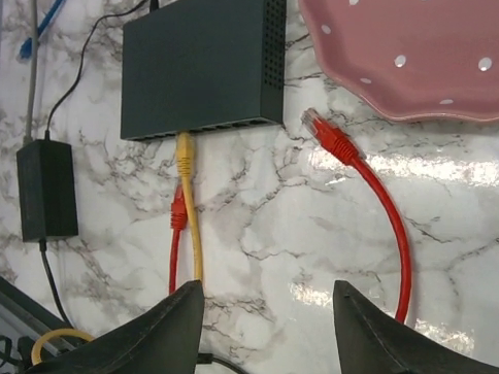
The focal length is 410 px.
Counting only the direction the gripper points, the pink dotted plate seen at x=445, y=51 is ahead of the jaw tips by five inches.
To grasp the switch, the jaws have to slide left.
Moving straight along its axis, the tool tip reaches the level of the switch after eight inches.
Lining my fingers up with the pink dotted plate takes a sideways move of four inches right.
